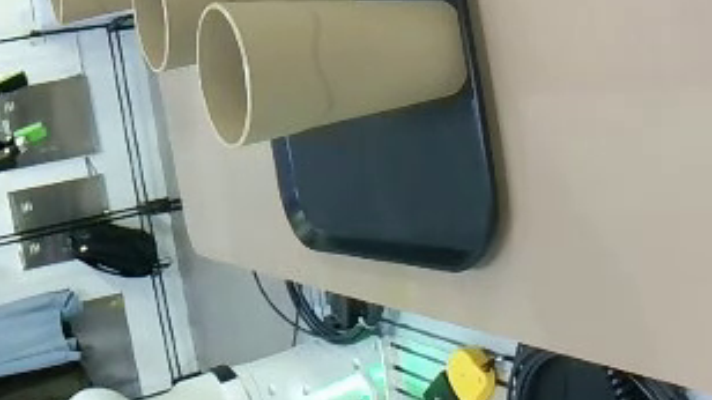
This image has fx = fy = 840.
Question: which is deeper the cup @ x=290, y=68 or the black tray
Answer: Probably the black tray.

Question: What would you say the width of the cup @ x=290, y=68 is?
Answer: I'd estimate 70mm.

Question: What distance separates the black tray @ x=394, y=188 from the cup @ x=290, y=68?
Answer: Around 213mm.

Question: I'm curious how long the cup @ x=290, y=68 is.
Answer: Maybe 167mm.

